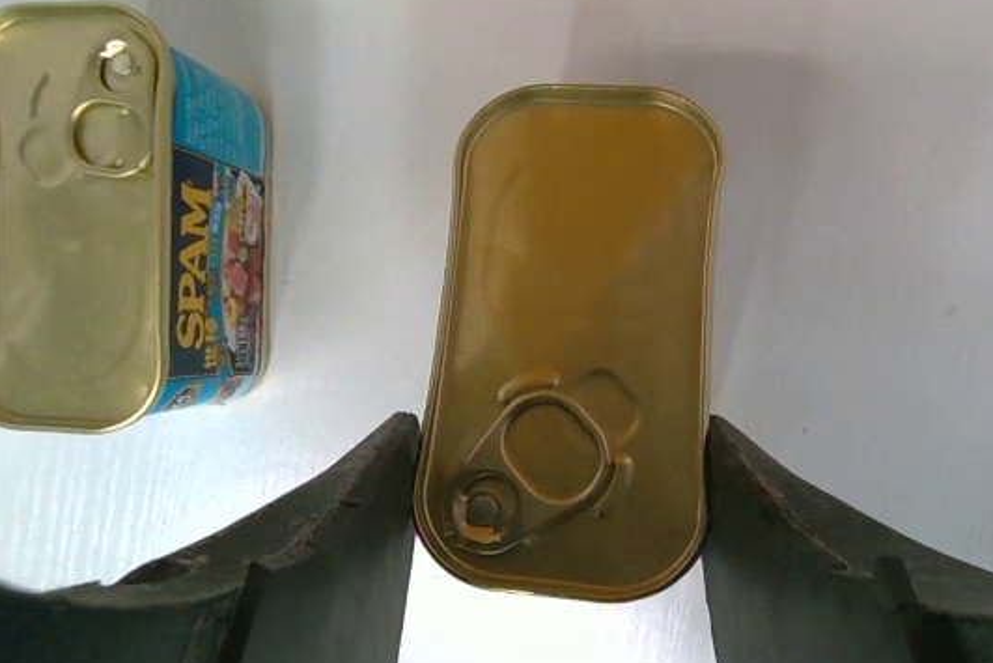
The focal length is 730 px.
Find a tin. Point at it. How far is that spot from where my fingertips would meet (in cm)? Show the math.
Where the fingertips would meet: pixel (560, 427), depth ≈ 14.9 cm
Tin: pixel (118, 159), depth ≈ 17.1 cm
Ahead = object depth - fingertip depth = 17.1 - 14.9 = 2.2 cm
Right of the fingertips ≈ -10.5 cm
Down from the fingertips ≈ -6.1 cm
Distance = √(ahead² + right² + down²) = √(2.2² + (-10.5)² + (-6.1)²) = 12.3 cm
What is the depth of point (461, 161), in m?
0.146
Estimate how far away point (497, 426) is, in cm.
13.3
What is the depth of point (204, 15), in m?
0.219
